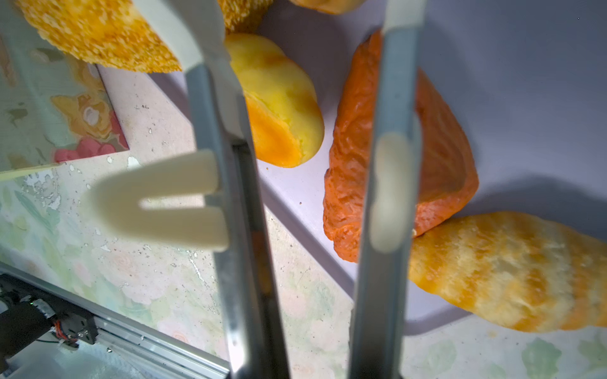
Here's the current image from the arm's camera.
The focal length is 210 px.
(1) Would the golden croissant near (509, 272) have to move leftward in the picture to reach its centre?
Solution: yes
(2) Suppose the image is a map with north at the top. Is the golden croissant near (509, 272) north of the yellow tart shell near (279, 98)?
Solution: no
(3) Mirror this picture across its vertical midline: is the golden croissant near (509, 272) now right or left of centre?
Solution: left
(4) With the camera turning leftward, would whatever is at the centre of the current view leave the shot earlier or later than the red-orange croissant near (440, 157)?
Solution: later
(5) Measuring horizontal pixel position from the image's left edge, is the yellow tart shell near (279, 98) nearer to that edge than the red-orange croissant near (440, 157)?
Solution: yes
